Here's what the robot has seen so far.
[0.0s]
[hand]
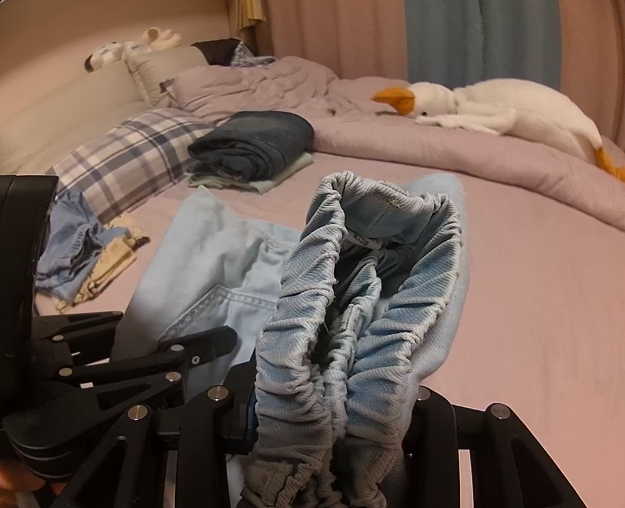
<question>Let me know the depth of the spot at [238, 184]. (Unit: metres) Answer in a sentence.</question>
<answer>It's 0.530 metres away.</answer>
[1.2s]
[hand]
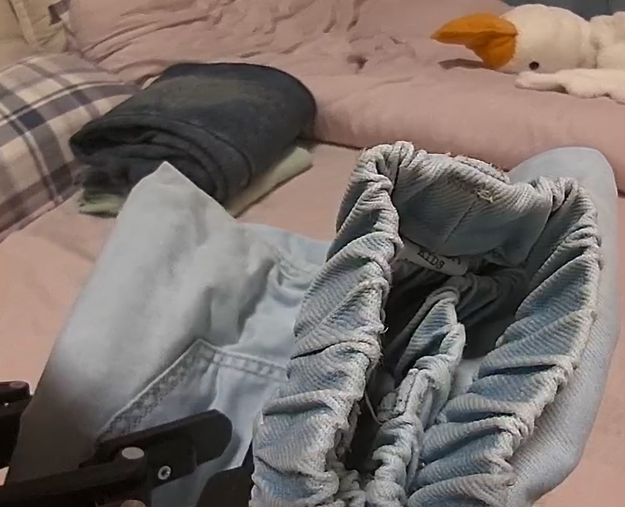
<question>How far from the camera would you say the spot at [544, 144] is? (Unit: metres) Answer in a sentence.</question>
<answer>I'd say 0.441 metres.</answer>
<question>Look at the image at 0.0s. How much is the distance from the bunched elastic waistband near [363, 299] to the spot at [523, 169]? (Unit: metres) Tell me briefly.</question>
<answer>Just about 0.551 metres.</answer>
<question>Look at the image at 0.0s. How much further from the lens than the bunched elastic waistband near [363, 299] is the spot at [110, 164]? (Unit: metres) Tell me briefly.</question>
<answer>About 0.383 metres further away.</answer>
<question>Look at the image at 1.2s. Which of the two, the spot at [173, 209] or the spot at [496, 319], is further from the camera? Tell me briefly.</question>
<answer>Probably the spot at [173, 209].</answer>
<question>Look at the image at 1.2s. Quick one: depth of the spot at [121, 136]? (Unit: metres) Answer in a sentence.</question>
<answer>That's 0.460 metres.</answer>
